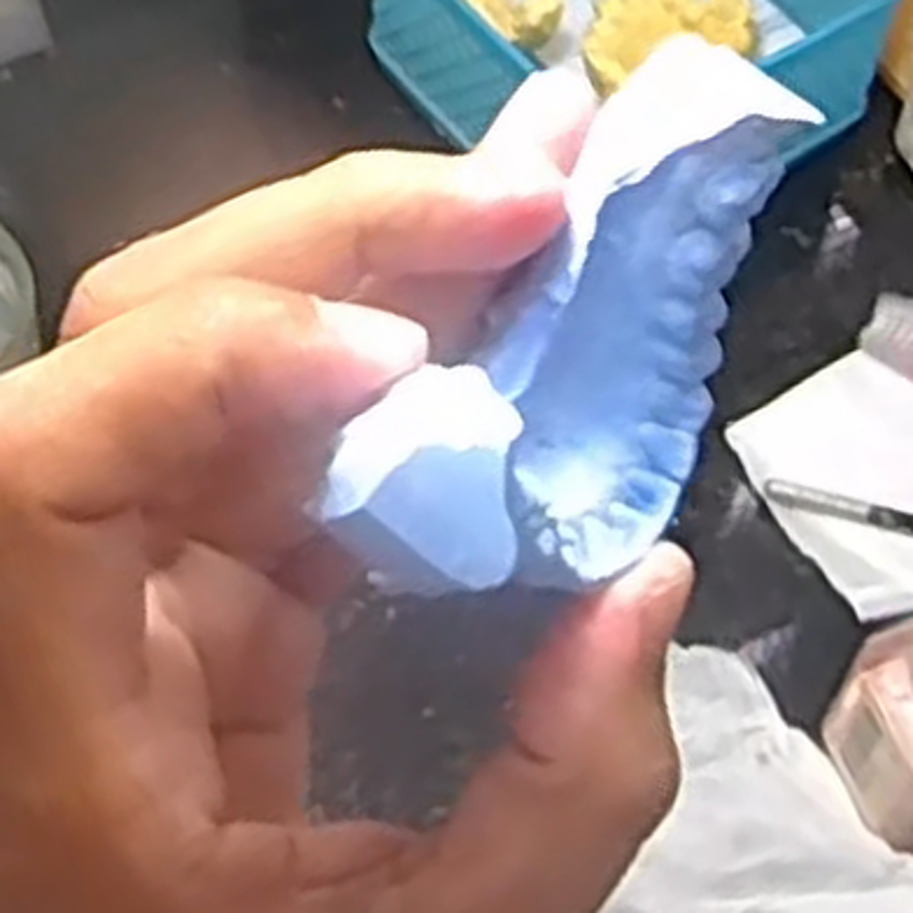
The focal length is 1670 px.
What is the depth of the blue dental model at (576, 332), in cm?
18.1
